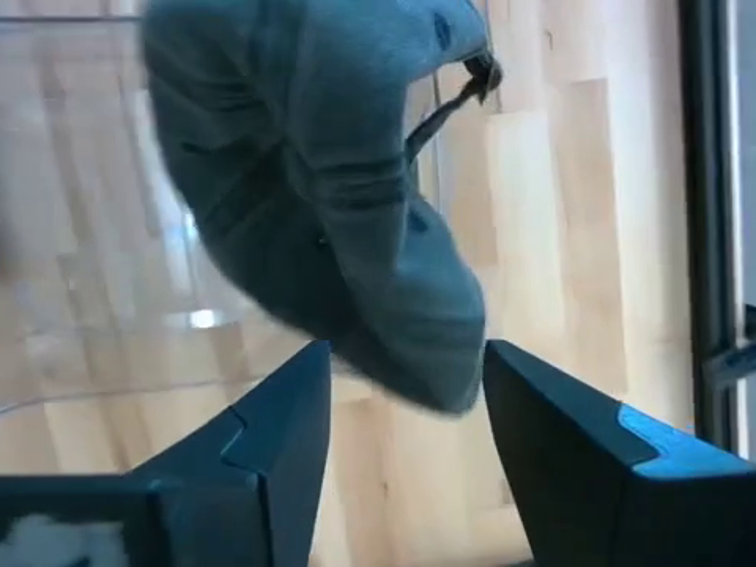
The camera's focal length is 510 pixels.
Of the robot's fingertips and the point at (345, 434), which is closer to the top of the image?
the robot's fingertips
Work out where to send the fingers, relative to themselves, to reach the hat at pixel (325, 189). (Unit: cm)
2.2 centimetres to the left, then 3.2 centimetres up, then 3.4 centimetres forward
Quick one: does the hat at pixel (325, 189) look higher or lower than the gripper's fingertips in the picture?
higher
